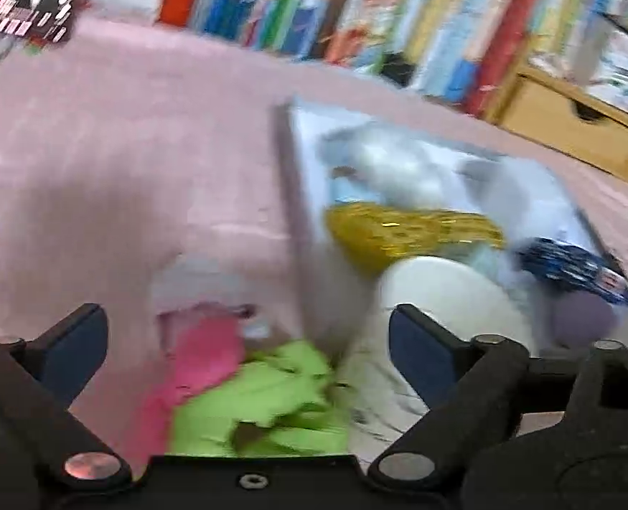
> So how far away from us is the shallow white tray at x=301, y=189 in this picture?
about 0.342 meters
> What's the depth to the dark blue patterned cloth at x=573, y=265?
about 0.385 meters
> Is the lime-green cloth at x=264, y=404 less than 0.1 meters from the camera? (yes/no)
no
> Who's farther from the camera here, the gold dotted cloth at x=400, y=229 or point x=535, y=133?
point x=535, y=133
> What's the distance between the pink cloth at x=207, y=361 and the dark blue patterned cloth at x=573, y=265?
about 0.307 meters
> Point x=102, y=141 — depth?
about 0.339 meters
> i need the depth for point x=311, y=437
about 0.205 meters
